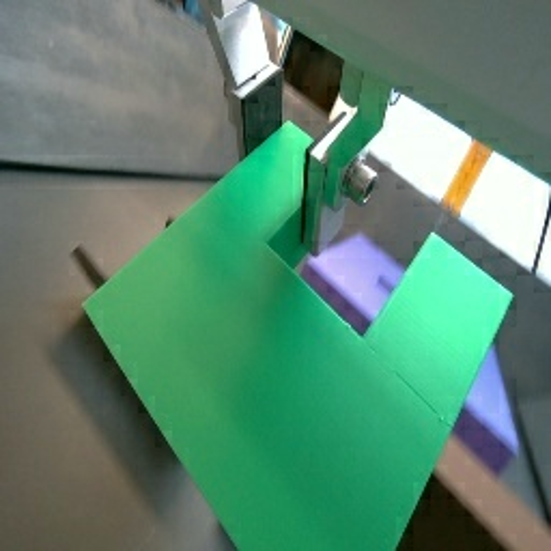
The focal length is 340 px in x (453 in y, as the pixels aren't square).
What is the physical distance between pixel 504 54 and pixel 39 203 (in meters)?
0.35

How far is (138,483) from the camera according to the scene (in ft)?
0.58

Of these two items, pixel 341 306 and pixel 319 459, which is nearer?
pixel 319 459

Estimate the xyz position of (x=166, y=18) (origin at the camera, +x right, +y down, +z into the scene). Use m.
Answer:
(-0.160, -0.300, 0.518)

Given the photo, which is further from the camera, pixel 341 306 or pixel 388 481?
pixel 341 306

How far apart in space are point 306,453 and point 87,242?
0.27m

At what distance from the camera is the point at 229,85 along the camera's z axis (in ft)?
0.42

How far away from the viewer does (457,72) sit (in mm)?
60

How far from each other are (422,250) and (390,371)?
3.9 cm

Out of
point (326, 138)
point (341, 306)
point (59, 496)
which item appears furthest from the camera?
point (341, 306)

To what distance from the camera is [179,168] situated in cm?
49.6

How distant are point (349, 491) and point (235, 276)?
0.191ft

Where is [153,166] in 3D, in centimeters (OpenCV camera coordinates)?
(-15.6, -11.0, 45.3)

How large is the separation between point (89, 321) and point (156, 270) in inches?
6.03

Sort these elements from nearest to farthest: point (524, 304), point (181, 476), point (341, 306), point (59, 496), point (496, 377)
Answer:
point (59, 496), point (181, 476), point (341, 306), point (496, 377), point (524, 304)

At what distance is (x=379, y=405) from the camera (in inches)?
3.68

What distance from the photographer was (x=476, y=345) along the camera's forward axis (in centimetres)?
10.2

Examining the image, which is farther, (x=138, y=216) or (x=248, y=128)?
(x=138, y=216)

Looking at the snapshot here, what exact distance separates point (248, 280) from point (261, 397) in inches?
1.17

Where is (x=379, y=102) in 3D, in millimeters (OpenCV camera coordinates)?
(32, -38, 98)

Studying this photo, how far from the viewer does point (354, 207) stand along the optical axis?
0.65 meters

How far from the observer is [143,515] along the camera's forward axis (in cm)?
16.7

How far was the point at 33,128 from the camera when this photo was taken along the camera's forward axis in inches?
12.85
